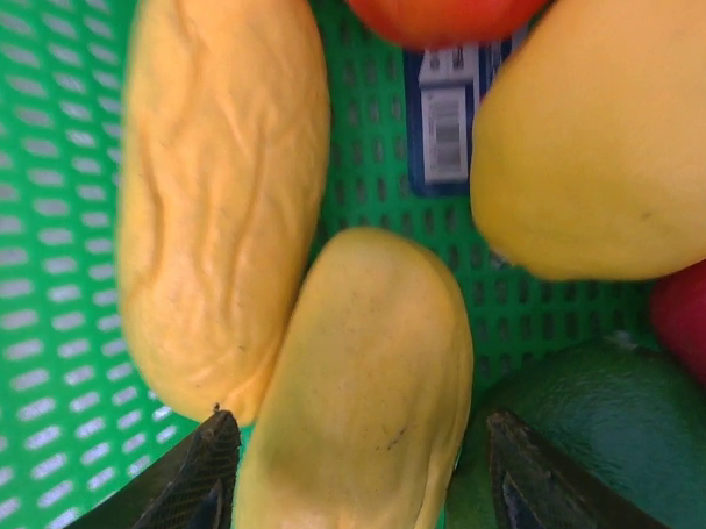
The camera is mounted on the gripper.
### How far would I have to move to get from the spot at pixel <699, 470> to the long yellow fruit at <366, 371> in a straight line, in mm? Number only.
70

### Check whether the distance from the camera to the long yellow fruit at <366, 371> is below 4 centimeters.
no

